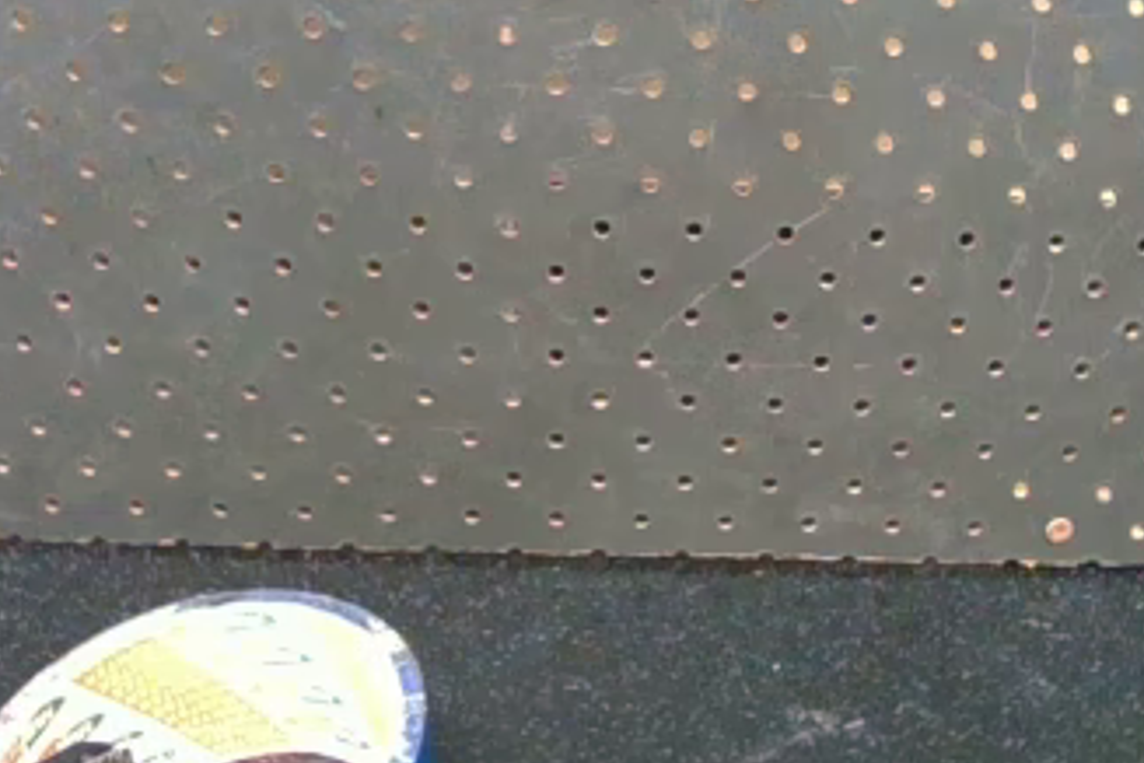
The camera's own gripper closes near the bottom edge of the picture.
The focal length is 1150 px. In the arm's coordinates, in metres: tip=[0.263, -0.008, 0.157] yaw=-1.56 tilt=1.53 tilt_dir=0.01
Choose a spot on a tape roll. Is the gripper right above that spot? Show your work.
Tape roll: pixel (250, 691)
Where the gripper would land: below the picture
Error right in the picture ≈ -0.103 m
Error up in the picture ≈ 0.130 m
Picture right, in the arm's axes = (cos(yaw), sin(yaw)) = (cos(-1.56), sin(-1.56)) = (0.011, -1.000)
Picture up, in the arm's axes = (-sin(yaw), cos(yaw)) = (1.000, 0.011)
Move = error right × picture right + error up × picture up = -0.103 × (0.011, -1.000) + 0.130 × (1.000, 0.011) = (0.129, 0.104) m
Goal = tip + move = (0.263, -0.008) + (0.129, 0.104) = (0.392, 0.096) m
Length of the move = √(0.129² + 0.104²) = 0.166 m
Lined up (within 0.02 m)? 0.166 ≥ 0.02, so no
